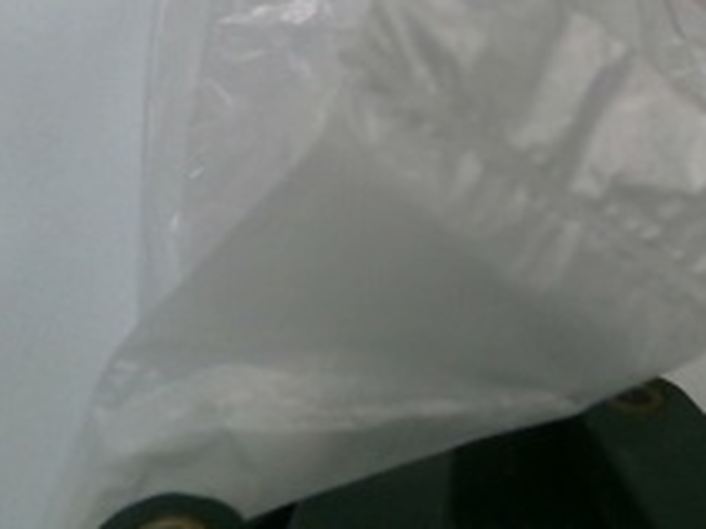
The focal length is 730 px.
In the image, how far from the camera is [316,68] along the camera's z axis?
13.6 centimetres

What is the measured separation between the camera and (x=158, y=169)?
123 mm

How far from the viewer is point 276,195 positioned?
11.8 cm

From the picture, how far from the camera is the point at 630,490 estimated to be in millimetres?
58

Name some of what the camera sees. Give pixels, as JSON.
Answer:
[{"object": "bag", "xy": [496, 219]}]

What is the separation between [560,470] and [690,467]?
0.02 metres

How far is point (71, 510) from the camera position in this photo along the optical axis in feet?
0.32

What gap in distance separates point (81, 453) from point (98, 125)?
0.07m

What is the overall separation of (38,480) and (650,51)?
127mm

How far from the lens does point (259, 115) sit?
5.10 inches

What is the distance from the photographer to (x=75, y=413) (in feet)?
0.37

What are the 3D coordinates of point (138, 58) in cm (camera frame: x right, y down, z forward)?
(-4.1, -4.0, 14.2)

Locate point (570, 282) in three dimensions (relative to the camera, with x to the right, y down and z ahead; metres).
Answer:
(0.029, 0.002, 0.094)

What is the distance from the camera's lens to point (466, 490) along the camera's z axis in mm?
78

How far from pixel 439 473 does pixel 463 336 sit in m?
0.03
